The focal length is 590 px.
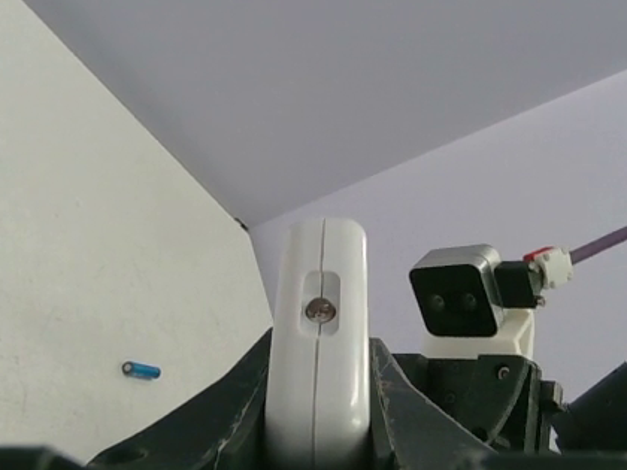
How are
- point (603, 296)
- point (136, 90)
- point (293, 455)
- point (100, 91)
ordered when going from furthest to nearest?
point (603, 296), point (136, 90), point (100, 91), point (293, 455)

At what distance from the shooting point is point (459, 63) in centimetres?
86.5

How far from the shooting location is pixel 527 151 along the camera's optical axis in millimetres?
962

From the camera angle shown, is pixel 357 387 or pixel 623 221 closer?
pixel 357 387

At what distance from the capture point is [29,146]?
484 millimetres

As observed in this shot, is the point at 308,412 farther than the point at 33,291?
No

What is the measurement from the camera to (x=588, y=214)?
2.904 ft

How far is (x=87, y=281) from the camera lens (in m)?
0.48

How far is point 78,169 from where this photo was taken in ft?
1.79

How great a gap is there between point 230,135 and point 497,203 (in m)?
0.43

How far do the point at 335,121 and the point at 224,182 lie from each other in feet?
0.67

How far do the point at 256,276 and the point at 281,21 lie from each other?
406 millimetres

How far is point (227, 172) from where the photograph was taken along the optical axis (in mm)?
942

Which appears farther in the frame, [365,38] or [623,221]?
[623,221]

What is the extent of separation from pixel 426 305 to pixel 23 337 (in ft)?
0.84

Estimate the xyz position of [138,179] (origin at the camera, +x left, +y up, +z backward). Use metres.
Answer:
(0.194, 0.060, -0.667)

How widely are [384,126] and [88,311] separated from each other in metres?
0.60

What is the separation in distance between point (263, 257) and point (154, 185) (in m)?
0.35

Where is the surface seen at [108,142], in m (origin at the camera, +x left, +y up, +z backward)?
(0.215, 0.096, -0.637)

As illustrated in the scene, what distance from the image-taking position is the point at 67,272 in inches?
17.95

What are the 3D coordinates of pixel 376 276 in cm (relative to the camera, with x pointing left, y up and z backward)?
(-10.4, -6.9, -95.4)

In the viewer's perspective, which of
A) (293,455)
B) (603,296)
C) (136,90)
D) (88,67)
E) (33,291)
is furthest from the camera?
(603,296)

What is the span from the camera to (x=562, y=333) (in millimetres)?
823
